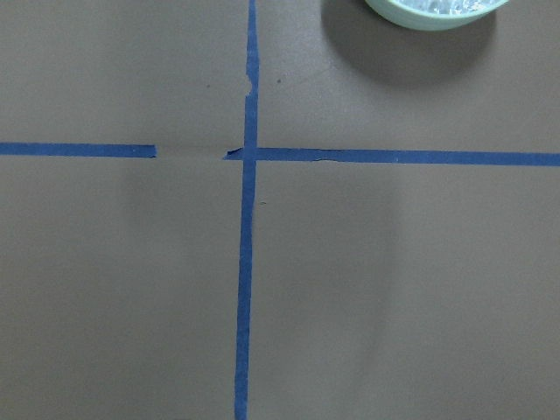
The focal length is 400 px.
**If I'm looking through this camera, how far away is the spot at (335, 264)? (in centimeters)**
30.4 cm

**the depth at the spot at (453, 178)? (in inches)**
12.0 in

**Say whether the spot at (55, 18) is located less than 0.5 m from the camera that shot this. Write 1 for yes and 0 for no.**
1

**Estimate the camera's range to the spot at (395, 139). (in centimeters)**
30.8 cm

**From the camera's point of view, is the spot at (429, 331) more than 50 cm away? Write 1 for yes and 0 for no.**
0

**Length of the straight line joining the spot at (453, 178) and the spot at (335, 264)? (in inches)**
4.4 in

